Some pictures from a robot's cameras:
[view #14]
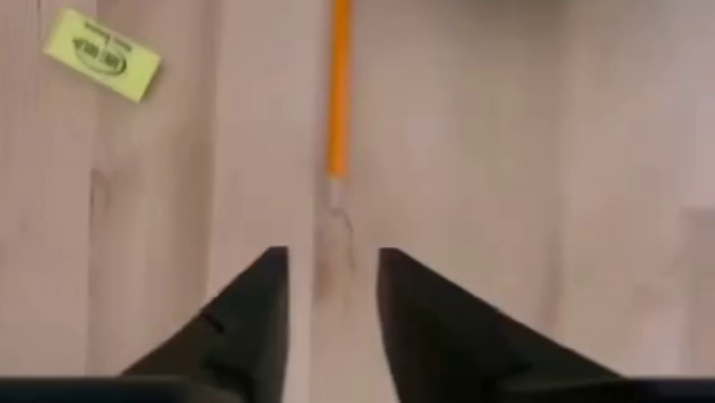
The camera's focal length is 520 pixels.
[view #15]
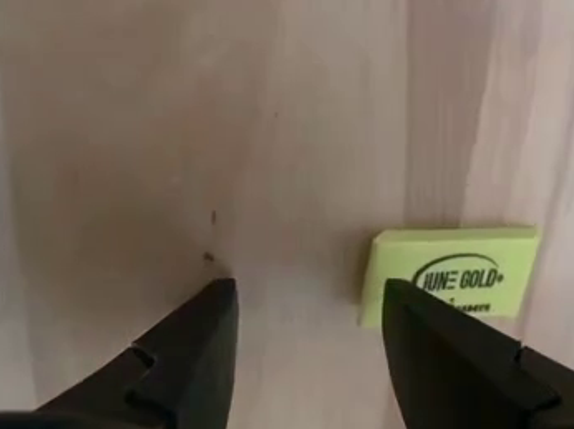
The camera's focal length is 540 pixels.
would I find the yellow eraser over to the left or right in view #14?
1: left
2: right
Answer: 1: left
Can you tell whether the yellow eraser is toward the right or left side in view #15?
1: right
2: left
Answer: 1: right
